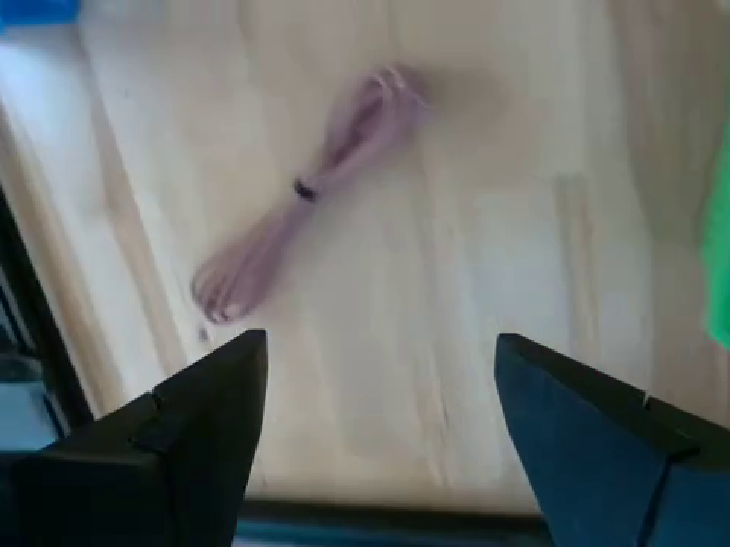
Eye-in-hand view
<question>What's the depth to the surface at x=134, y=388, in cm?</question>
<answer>31.1 cm</answer>
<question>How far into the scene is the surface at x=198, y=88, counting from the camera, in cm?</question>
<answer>23.8 cm</answer>
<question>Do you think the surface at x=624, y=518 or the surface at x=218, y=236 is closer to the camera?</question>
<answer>the surface at x=624, y=518</answer>
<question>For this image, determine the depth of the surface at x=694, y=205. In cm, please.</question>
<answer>19.1 cm</answer>
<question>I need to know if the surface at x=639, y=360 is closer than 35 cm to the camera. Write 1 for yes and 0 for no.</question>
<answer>1</answer>
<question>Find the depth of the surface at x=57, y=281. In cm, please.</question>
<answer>30.5 cm</answer>
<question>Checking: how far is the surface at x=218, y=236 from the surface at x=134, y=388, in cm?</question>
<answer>13.0 cm</answer>
